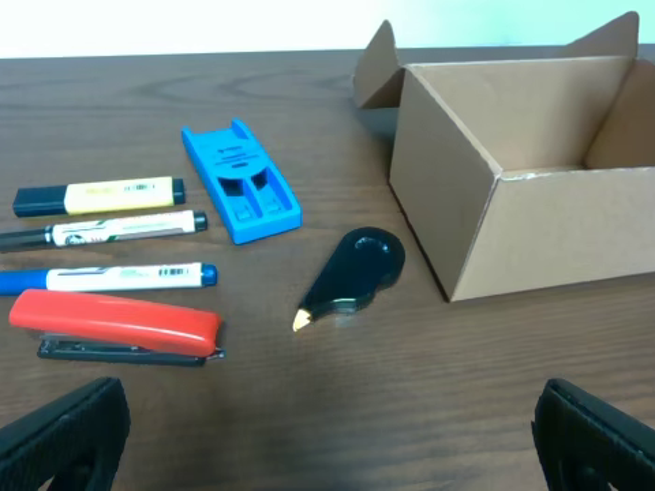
- Estimate how far from the lens the point at (501, 471) is. Report lengths in cm.
= 21.8
- How far apart are the point at (505, 472) and the point at (254, 224) in real space, point to point, in cm?
= 21.0
- Estimate the extra distance from the camera to the point at (356, 266) compared with the point at (505, 472). Report lengths in cm.
= 7.4
